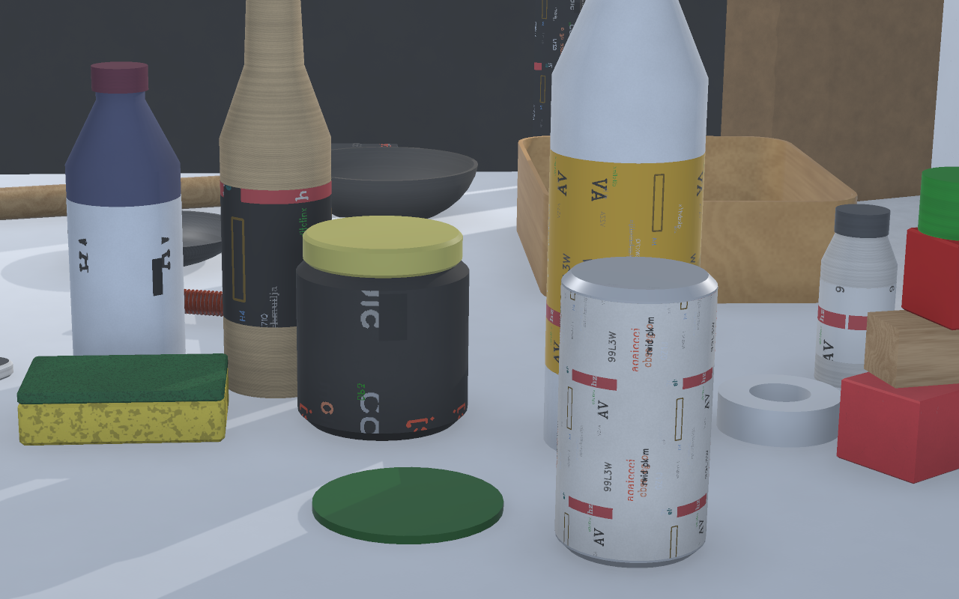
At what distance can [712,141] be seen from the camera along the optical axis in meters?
1.437

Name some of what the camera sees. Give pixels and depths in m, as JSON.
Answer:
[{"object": "can", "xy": [634, 409], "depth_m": 0.763}, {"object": "jar", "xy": [382, 327], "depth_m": 0.917}]

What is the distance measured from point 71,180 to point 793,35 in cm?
475.3

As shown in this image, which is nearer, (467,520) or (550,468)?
(467,520)

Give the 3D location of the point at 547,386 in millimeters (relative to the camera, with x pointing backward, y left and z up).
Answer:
(-931, -34, -44)

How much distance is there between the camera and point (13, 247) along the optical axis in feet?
4.394

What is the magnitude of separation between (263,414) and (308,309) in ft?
0.248

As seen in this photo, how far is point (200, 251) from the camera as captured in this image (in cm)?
126.1

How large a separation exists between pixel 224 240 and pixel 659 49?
271 mm

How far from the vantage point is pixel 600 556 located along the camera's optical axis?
78.3 cm

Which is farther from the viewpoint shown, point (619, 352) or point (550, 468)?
point (550, 468)

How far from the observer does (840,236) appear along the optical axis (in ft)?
3.366

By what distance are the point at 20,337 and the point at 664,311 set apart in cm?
50.3

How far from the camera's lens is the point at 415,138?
168.4 centimetres

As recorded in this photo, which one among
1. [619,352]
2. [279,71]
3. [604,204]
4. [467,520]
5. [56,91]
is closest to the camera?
[619,352]

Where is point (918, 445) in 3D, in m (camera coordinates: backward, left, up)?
(-0.883, -0.210, -0.070)

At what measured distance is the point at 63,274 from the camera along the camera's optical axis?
1.264 metres

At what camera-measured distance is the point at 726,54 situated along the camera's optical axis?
5.448 metres
